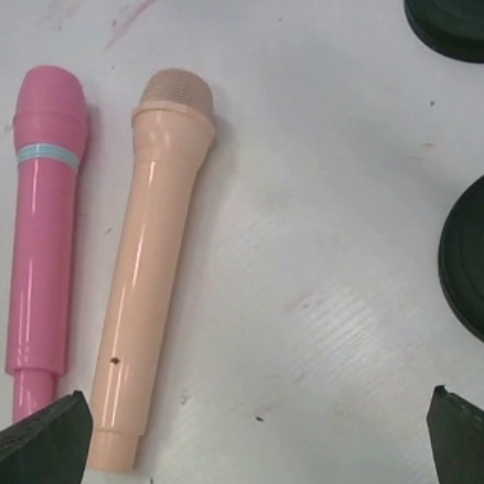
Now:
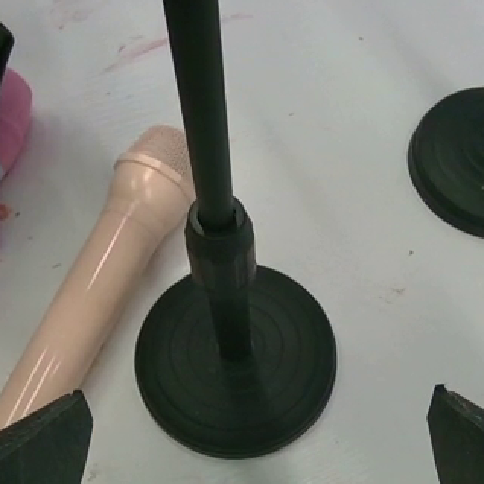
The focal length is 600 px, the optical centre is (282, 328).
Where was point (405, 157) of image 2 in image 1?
[403, 9]
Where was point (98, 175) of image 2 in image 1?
[123, 141]
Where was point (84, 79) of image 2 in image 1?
[90, 64]
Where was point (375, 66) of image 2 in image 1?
out of view
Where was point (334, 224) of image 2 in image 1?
[347, 105]
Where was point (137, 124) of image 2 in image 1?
[145, 83]
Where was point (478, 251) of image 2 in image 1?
out of view
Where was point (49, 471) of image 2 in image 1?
on the gripper
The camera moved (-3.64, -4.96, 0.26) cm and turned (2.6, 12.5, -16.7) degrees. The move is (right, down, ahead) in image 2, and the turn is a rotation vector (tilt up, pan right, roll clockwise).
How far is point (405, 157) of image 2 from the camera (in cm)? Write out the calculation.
Match in image 1: (403, 9)
Lens distortion: small
Without the rotation = (403, 9) rotated by (-2.6, -12.5, 16.7) degrees = (349, 80)
Shift in y = 80 - 157 = -77 px
Pixels from centre = 80 - 328 = -248 px
Depth = (focal length · move down - pixels from centre · move ahead) / shift = (600 · (-4.96) - (-248) · 0.26) / (-77) = (-2976 - (-64.48)) / (-77) = -2911.52 / (-77) = 37.8 cm
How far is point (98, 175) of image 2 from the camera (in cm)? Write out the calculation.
Match in image 1: (123, 141)
Lens distortion: small
Without the rotation = (123, 141) rotated by (-2.6, -12.5, 16.7) degrees = (40, 98)
Shift in y = 98 - 175 = -77 px
Pixels from centre = 98 - 328 = -230 px
Depth = (focal length · move down - pixels from centre · move ahead) / shift = (600 · (-4.96) - (-230) · 0.26) / (-77) = (-2976 - (-59.8)) / (-77) = -2916.2 / (-77) = 37.9 cm
